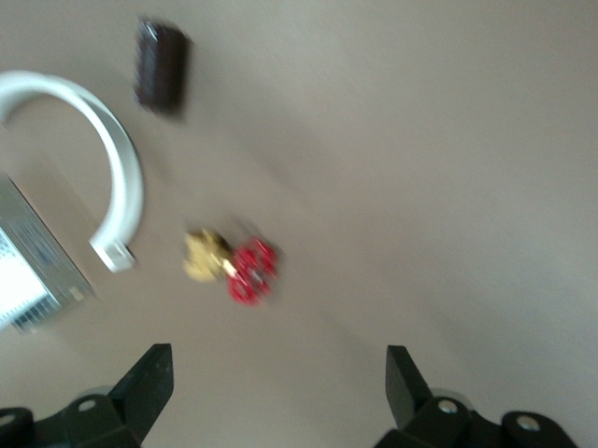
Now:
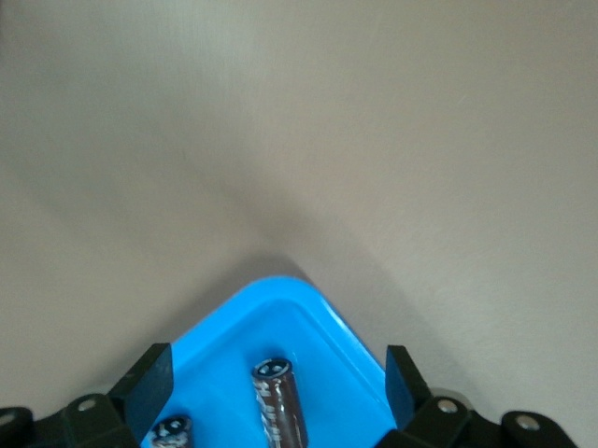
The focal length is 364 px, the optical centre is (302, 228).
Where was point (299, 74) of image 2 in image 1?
[542, 322]
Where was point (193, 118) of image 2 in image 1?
[444, 352]
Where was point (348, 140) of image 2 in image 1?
[586, 372]
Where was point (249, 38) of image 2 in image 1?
[497, 295]
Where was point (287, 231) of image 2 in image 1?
hidden
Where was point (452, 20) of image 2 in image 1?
out of view
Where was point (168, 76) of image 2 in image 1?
[424, 322]
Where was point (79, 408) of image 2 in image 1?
on the gripper
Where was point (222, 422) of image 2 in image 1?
out of view
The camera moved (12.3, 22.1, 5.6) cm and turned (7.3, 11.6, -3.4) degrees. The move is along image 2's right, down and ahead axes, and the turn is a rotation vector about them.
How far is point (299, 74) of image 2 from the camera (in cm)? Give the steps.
Match in image 1: (542, 322)
Lens distortion: small
Without the rotation = (542, 322) rotated by (-7.3, -11.6, 3.4) degrees = (448, 372)
Shift in y = 372 - 74 = 298 px
Pixels from centre = 372 - 228 = 144 px
Depth = (focal length * move down - pixels from centre * move ahead) / shift = (364 * 22.1 - 144 * 5.6) / 298 = (8044.4 - 806.4) / 298 = 7238 / 298 = 24.3 cm
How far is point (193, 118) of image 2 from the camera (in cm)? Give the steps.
Match in image 1: (444, 352)
Lens distortion: small
Without the rotation = (444, 352) rotated by (-7.3, -11.6, 3.4) degrees = (361, 404)
Shift in y = 404 - 118 = 286 px
Pixels from centre = 404 - 228 = 176 px
Depth = (focal length * move down - pixels from centre * move ahead) / shift = (364 * 22.1 - 176 * 5.6) / 286 = (8044.4 - 985.6) / 286 = 7058.8 / 286 = 24.7 cm
